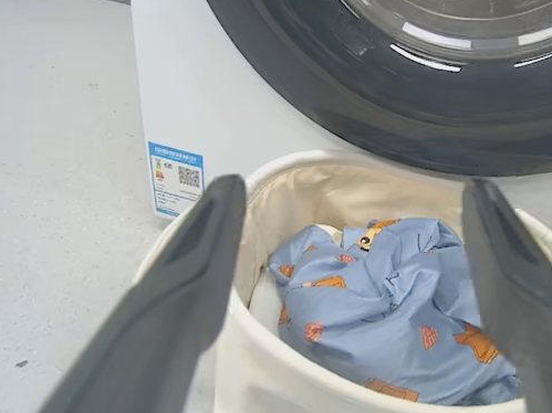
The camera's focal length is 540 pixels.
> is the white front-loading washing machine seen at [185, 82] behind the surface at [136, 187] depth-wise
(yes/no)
no
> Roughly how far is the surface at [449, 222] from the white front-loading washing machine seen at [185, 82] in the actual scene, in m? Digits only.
0.298
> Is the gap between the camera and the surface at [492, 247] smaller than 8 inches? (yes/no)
yes
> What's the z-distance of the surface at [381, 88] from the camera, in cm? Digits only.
46.0
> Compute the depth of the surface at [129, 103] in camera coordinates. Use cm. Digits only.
93.1
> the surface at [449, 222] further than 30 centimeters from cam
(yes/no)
yes
